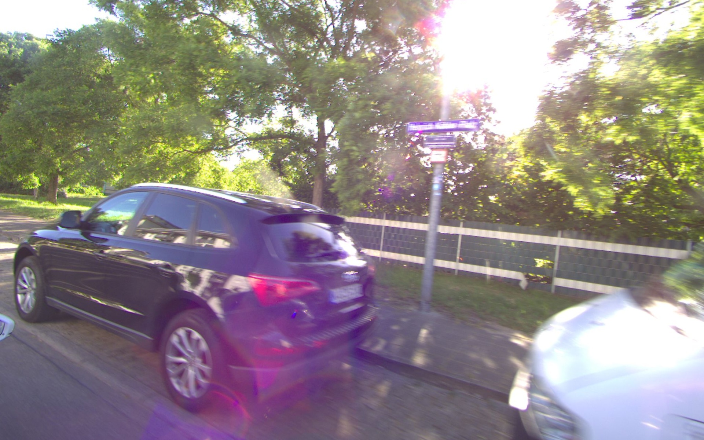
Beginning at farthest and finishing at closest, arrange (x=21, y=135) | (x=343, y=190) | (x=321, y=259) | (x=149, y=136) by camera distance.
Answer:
(x=21, y=135), (x=149, y=136), (x=343, y=190), (x=321, y=259)

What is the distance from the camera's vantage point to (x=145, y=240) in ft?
10.9

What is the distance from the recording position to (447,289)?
7510 mm

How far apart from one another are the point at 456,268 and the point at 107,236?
29.8 feet

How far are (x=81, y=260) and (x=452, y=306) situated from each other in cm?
510

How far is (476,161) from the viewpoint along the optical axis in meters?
11.9

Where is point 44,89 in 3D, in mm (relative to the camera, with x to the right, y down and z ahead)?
(-12061, -5278, 14144)

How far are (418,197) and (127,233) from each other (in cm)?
945

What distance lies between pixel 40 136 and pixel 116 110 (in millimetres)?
4191

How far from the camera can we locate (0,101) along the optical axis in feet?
52.4

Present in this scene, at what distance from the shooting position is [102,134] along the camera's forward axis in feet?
44.5

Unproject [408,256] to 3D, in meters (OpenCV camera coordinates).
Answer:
(1.73, 0.80, 11.45)

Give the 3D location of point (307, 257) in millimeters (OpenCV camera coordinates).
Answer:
(-363, 209, 2873)

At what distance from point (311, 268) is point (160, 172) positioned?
9209 mm

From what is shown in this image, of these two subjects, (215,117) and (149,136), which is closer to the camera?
(215,117)

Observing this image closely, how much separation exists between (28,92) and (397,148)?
1648 cm

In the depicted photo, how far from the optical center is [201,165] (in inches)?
520

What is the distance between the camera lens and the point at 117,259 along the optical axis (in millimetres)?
3155

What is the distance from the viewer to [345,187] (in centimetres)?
650

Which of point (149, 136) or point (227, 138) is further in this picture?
point (227, 138)

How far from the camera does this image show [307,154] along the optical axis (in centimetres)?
1107

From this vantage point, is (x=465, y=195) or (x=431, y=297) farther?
(x=465, y=195)

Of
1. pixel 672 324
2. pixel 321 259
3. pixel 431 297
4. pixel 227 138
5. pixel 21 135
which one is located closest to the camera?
pixel 672 324
